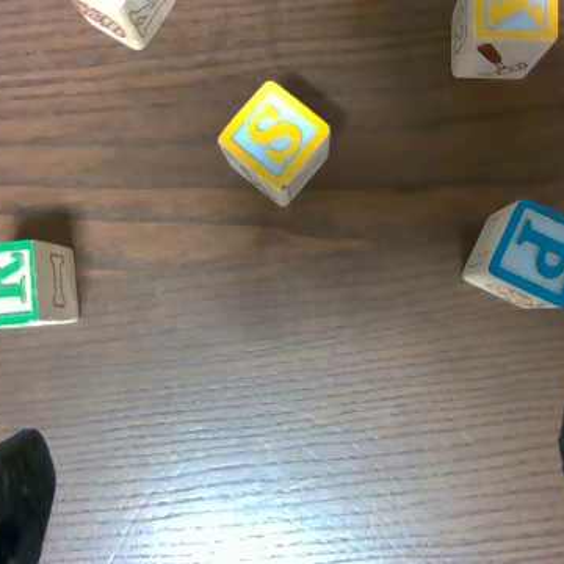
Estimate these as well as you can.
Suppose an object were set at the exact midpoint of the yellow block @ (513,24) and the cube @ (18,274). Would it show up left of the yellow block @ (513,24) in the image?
yes
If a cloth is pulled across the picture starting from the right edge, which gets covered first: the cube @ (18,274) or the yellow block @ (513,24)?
the yellow block
